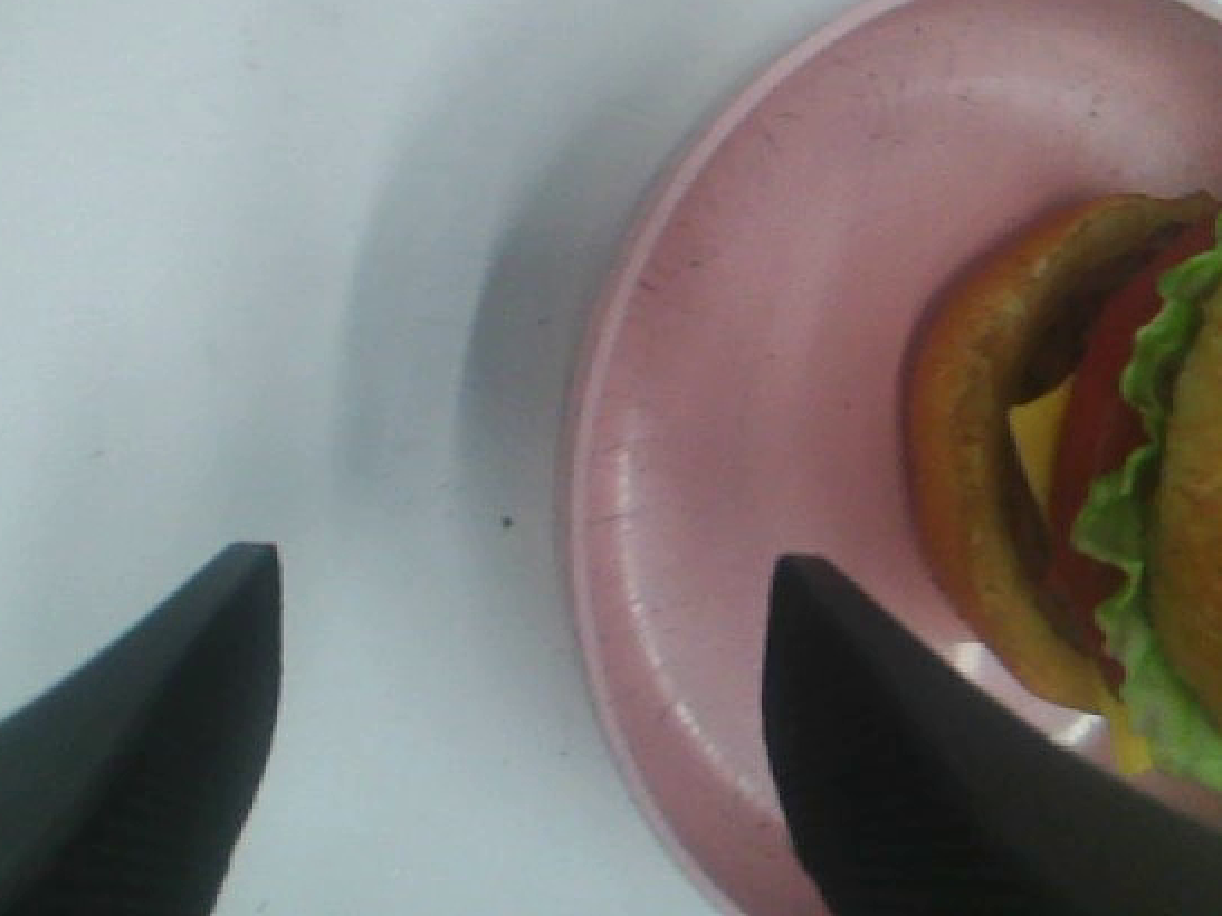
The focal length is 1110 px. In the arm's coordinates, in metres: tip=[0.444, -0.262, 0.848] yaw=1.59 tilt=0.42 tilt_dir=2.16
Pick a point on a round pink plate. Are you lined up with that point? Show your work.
Round pink plate: at (765, 403)
Going straight down, the gripper lands at: (363, 450)
Gap right in the image ≈ 0.076 m
Gap up in the image ≈ 0.006 m
Image right, in the arm's axes = (cos(yaw), sin(yaw)) = (cos(1.59), sin(1.59)) = (-0.019, 1.000)
Image up, in the arm's axes = (-sin(yaw), cos(yaw)) = (-1.000, -0.019)
Move = gap right · image right + gap up · image up = 0.076 · (-0.019, 1.000) + 0.006 · (-1.000, -0.019) = (-0.007, 0.076) m
New position = tip + move = (0.444, -0.262) + (-0.007, 0.076) = (0.437, -0.186) m
Length of the move = √((-0.007)² + 0.076²) = 0.076 m
Lined up (within 0.02 m)? 0.076 ≥ 0.02, so no
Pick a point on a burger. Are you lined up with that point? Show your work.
Burger: at (1142, 512)
Going straight down, the gripper lands at: (363, 450)
Gap right in the image ≈ 0.109 m
Gap up in the image ≈ -0.003 m
Image right, in the arm's axes = (cos(yaw), sin(yaw)) = (cos(1.59), sin(1.59)) = (-0.019, 1.000)
Image up, in the arm's axes = (-sin(yaw), cos(yaw)) = (-1.000, -0.019)
Move = gap right · image right + gap up · image up = 0.109 · (-0.019, 1.000) + (-0.003) · (-1.000, -0.019) = (0.001, 0.109) m
New position = tip + move = (0.444, -0.262) + (0.001, 0.109) = (0.445, -0.153) m
Length of the move = √(0.001² + 0.109²) = 0.109 m
Lined up (within 0.02 m)? 0.109 ≥ 0.02, so no
